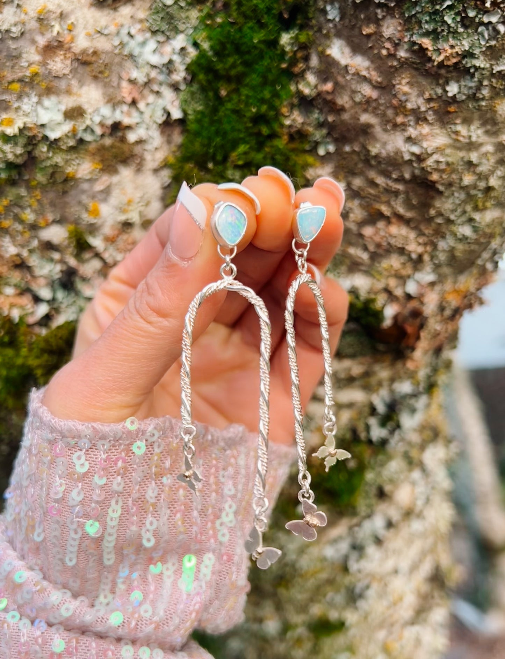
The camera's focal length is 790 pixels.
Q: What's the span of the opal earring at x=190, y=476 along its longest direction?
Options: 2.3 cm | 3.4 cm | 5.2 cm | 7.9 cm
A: 7.9 cm
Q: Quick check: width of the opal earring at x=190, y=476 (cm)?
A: 1.8 cm
